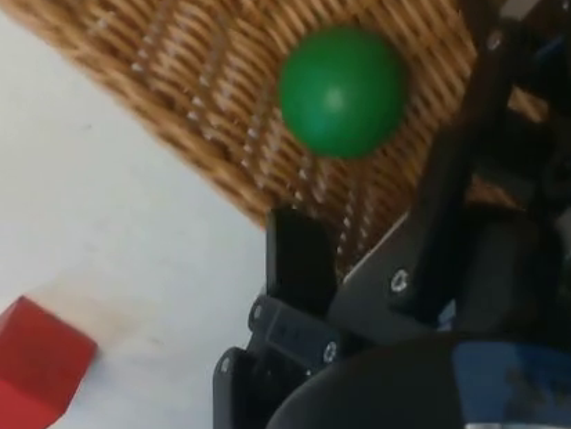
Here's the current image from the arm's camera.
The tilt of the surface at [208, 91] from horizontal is 68 degrees.
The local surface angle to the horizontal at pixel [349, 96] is 27 degrees.
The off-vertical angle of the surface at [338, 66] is 41 degrees.
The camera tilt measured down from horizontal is 49 degrees.
